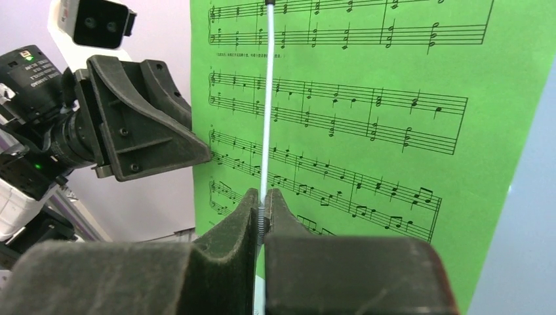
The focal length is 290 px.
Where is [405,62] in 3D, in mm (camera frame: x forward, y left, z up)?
(123, -55, 43)

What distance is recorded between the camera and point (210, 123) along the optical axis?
0.21m

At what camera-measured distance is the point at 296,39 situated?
0.510ft

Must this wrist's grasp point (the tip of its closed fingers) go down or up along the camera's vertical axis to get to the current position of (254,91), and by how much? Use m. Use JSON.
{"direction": "up", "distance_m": 0.062}

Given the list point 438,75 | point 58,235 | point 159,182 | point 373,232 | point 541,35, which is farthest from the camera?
point 159,182

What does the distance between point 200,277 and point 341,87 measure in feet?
0.40

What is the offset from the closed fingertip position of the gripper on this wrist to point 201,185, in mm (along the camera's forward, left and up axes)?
(85, 56, -3)

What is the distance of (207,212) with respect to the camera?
235mm

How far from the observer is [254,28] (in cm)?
17.3

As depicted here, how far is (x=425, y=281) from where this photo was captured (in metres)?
0.03

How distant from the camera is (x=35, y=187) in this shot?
12.07 inches

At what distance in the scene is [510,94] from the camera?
0.10 metres

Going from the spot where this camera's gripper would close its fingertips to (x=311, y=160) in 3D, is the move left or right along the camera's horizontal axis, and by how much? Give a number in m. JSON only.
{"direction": "right", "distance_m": 0.027}

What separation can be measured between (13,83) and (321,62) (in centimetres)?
26.6

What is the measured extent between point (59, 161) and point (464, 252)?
1.152ft

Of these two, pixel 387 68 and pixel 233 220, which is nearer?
pixel 233 220

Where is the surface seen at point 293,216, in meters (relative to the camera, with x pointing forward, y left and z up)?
(0.100, -0.005, -0.020)

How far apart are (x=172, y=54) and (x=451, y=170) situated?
24.72 inches

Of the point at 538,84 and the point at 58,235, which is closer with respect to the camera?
the point at 538,84

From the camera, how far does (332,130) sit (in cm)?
15.2

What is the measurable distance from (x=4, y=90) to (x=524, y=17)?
350 mm

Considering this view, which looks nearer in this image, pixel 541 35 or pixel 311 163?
pixel 541 35

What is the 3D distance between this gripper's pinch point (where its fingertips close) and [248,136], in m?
0.06

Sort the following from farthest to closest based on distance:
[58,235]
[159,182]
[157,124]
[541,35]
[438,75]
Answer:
[159,182] → [58,235] → [157,124] → [438,75] → [541,35]

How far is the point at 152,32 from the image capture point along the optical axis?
0.59 m

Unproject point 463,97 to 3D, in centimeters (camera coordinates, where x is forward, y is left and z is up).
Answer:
(11.2, -7.4, 2.5)
